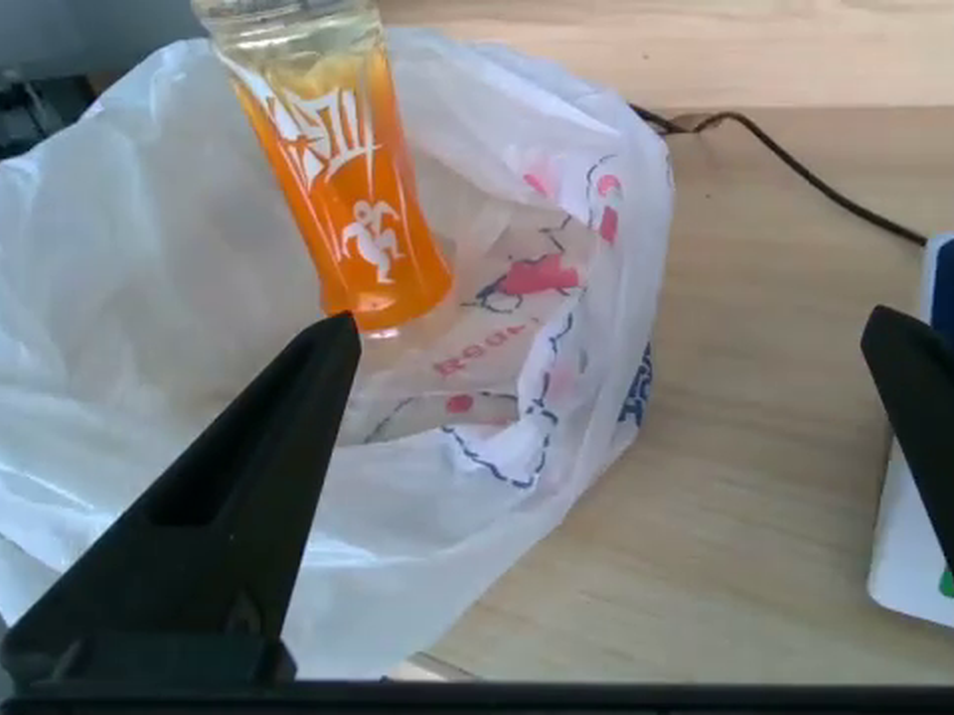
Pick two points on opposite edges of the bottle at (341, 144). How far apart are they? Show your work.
True span ≈ 6.1 cm
Endpoints: (274, 174), (400, 119)
Apparent span = √((400 − 274)² + (174 − 119)²) = 137 px
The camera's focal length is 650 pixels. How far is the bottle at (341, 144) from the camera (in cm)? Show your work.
Distance from the camera = focal length × true span / apparent span = 650 × 6.1 / 137 = 28.9 cm
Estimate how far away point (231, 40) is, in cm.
24.2
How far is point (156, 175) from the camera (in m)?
0.299
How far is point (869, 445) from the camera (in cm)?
23.7
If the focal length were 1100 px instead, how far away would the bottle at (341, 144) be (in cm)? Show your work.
Distance from the camera = focal length × true span / apparent span = 1100 × 6.1 / 137 = 49.0 cm
